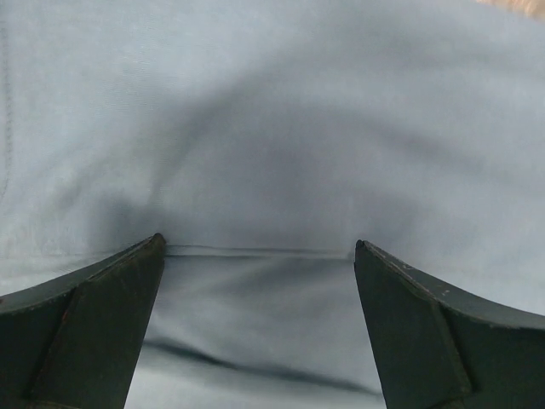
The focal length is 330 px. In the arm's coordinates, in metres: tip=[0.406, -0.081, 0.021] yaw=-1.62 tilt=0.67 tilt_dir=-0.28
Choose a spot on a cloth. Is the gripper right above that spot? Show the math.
Cloth: at (269, 134)
Where the gripper would land: (255, 239)
Gap right in the picture ≈ 0.007 m
Gap up in the picture ≈ 0.048 m
Picture right, in the arm's axes = (cos(yaw), sin(yaw)) = (cos(-1.62), sin(-1.62)) = (-0.049, -0.999)
Picture up, in the arm's axes = (-sin(yaw), cos(yaw)) = (0.999, -0.049)
Move = gap right · picture right + gap up · picture up = 0.007 · (-0.049, -0.999) + 0.048 · (0.999, -0.049) = (0.048, -0.009) m
New position = tip + move = (0.406, -0.081) + (0.048, -0.009) = (0.454, -0.090) m
Distance to move = √(0.048² + (-0.009)²) = 0.049 m
Lined up (within 0.02 m)? 0.049 ≥ 0.02, so no
